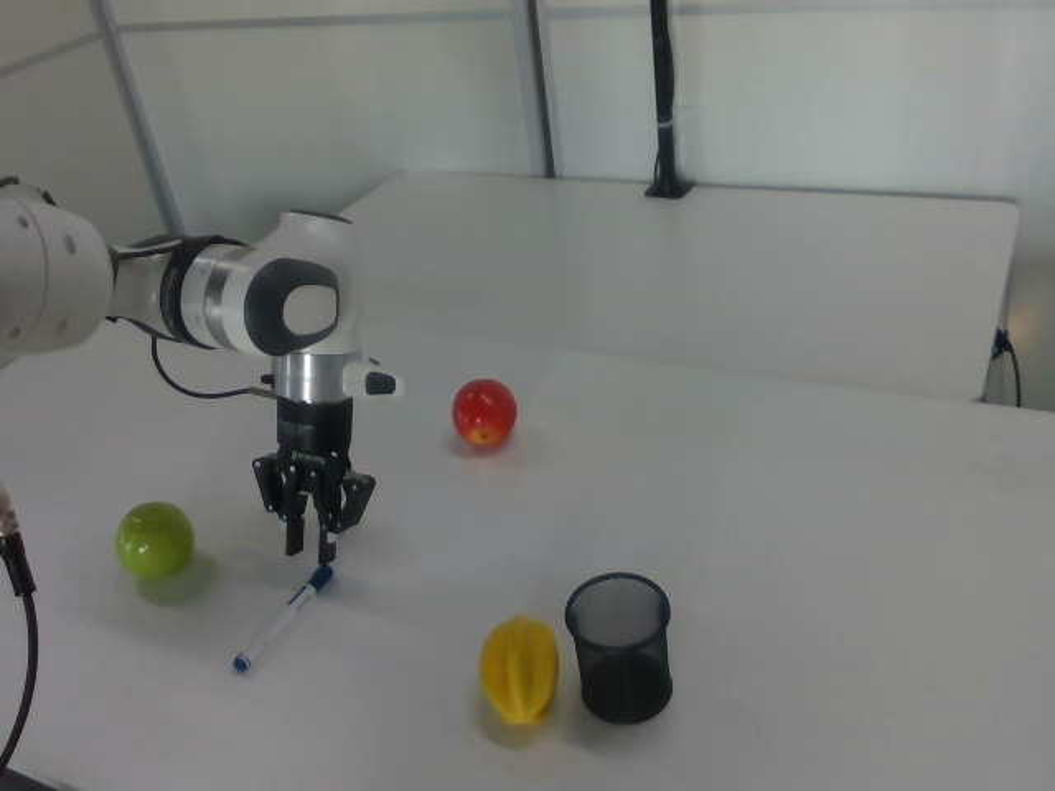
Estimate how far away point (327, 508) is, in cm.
102.3
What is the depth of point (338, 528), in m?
1.020
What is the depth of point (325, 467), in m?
1.014
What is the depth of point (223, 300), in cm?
87.0
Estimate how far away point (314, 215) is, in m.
0.941
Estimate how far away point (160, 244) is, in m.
0.923
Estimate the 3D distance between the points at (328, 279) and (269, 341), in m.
0.086
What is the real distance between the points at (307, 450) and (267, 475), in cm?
8.5
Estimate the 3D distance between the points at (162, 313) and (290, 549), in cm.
29.1
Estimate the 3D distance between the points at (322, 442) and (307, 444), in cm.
1.4
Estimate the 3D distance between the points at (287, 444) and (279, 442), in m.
0.014
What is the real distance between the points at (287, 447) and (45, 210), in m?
0.375
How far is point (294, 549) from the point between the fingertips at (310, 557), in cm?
2.0
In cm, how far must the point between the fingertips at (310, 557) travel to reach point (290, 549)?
2.2
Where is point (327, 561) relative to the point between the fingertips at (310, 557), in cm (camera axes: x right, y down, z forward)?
2.0, 0.1, -1.5
